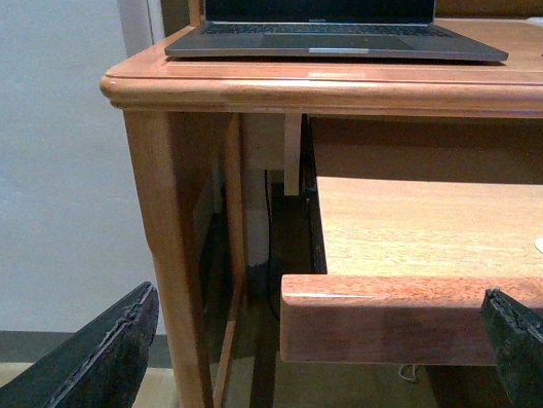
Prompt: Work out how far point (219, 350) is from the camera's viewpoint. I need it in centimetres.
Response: 95.7 cm

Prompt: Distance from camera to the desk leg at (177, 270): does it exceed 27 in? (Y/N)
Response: N

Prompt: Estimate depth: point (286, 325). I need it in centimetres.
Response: 19.7 cm

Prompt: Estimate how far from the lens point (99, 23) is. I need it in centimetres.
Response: 56.6 cm

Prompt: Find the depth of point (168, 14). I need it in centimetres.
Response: 67.2 cm

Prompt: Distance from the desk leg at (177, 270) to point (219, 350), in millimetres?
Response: 612 mm

